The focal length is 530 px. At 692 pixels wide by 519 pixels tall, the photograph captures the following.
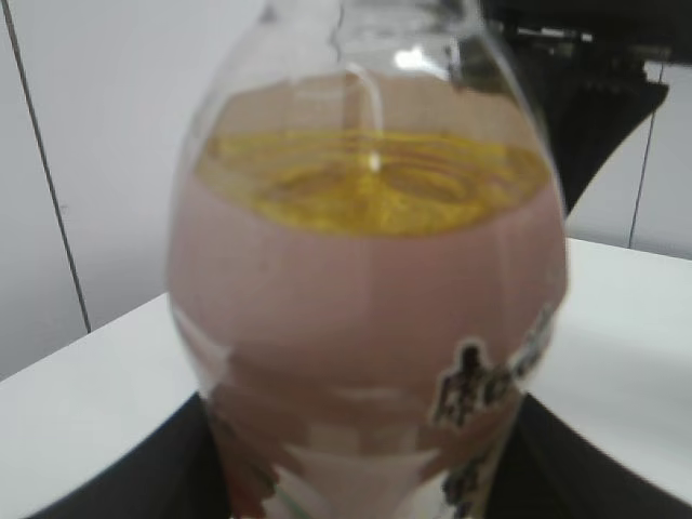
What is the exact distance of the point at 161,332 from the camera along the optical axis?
46.8 centimetres

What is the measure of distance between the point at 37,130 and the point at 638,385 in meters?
0.58

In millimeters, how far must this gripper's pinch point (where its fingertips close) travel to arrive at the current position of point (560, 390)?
334

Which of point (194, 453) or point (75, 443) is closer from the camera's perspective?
point (194, 453)

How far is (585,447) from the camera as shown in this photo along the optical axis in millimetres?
84

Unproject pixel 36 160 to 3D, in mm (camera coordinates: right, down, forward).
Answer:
(-305, -80, 528)

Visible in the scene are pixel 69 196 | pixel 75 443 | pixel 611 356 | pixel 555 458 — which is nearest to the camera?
pixel 555 458

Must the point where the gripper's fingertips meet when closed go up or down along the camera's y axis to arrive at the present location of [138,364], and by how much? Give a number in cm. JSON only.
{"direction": "down", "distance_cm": 6.3}

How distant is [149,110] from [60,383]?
319 millimetres

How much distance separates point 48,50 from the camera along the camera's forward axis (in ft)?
1.68

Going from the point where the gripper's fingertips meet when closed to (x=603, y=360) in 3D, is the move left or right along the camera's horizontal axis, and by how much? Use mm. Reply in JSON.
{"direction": "right", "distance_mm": 207}

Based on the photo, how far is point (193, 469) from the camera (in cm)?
7.8

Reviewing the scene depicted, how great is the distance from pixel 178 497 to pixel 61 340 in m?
0.60

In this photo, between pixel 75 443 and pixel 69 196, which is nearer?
pixel 75 443

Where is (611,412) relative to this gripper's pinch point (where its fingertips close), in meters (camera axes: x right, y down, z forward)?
(0.186, 0.087, 0.263)

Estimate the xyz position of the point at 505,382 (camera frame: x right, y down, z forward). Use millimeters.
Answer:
(32, 28, 106)

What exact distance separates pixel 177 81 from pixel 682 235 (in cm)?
61.9

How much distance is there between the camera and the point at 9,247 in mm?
520

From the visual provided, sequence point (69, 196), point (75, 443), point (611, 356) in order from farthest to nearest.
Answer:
1. point (69, 196)
2. point (611, 356)
3. point (75, 443)

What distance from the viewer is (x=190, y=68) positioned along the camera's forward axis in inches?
24.44

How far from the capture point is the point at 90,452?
0.35m

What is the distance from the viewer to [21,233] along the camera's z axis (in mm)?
529

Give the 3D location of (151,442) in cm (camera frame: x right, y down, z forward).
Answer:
(-3.0, 3.2, 8.4)

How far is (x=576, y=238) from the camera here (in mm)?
711

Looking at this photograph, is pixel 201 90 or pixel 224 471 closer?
pixel 224 471

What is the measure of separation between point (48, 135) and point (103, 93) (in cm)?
7.0

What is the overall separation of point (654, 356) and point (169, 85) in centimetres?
55.6
